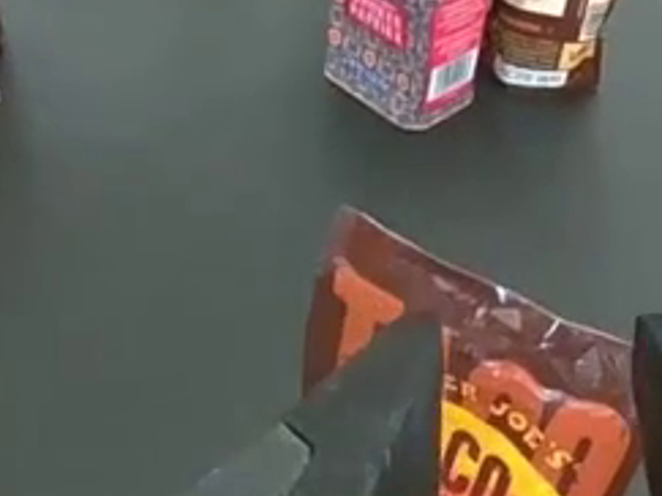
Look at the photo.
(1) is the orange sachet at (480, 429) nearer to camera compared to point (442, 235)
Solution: yes
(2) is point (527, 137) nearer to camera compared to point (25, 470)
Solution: no
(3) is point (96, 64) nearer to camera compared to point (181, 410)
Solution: no
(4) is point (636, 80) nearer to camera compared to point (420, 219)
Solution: no
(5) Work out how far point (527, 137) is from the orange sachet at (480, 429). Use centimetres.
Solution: roughly 23.6 centimetres
